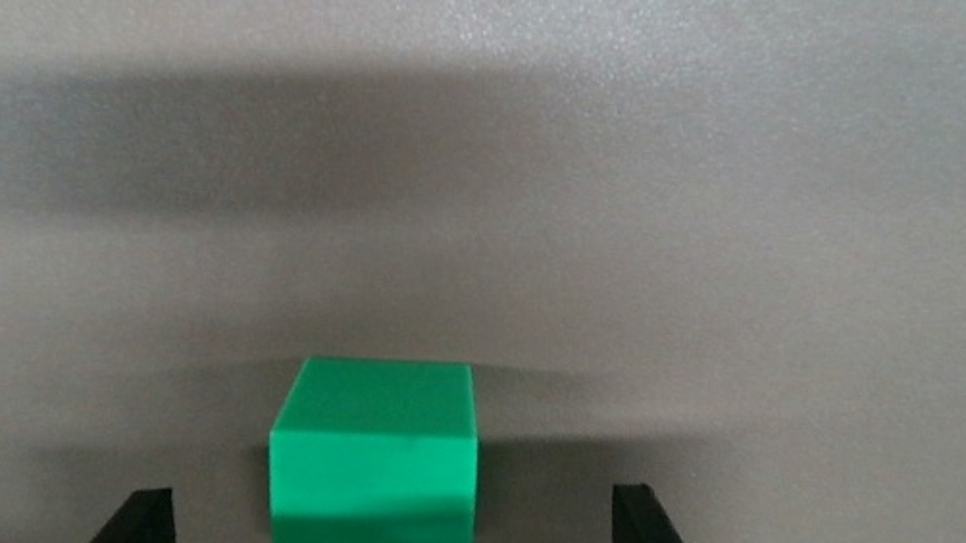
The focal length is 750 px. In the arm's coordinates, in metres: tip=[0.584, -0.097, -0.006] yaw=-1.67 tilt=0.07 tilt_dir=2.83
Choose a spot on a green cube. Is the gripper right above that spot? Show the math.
Green cube: pixel (376, 486)
Where the gripper would land: (394, 499)
Error right in the image ≈ 0.000 m
Error up in the image ≈ 0.023 m
Image right, in the arm's axes = (cos(yaw), sin(yaw)) = (cos(-1.67), sin(-1.67)) = (-0.099, -0.995)
Image up, in the arm's axes = (-sin(yaw), cos(yaw)) = (0.995, -0.099)
Move = error right * image right + error up * image up = 0.000 * (-0.099, -0.995) + 0.023 * (0.995, -0.099) = (0.023, -0.002) m
Goal = tip + move = (0.584, -0.097) + (0.023, -0.002) = (0.607, -0.099) m
Distance to move = sqrt(0.023^2 + (-0.002)^2) = 0.023 m
Lined up (within 0.02 m)? 0.023 >= 0.02, so no
